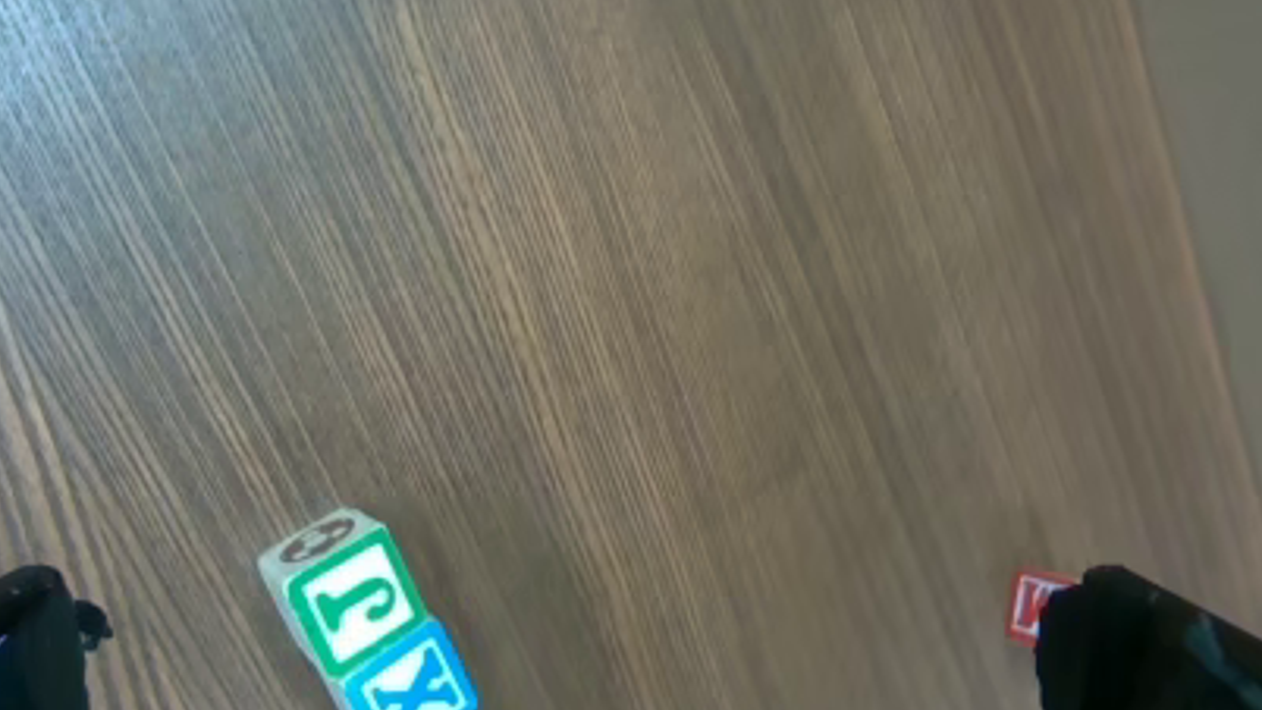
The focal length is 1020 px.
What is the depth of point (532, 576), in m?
0.318
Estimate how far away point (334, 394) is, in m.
0.290
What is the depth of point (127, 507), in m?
0.262
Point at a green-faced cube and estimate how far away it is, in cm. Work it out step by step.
Pixel: (337, 576)
Opposite edges: (286, 624), (399, 556)
Apparent span = √((399 − 286)² + (624 − 556)²) = 132 px
Actual span ≈ 3.2 cm
Depth = focal length × actual span ÷ apparent span = 1020 × 3.2 ÷ 132 = 24.7 cm
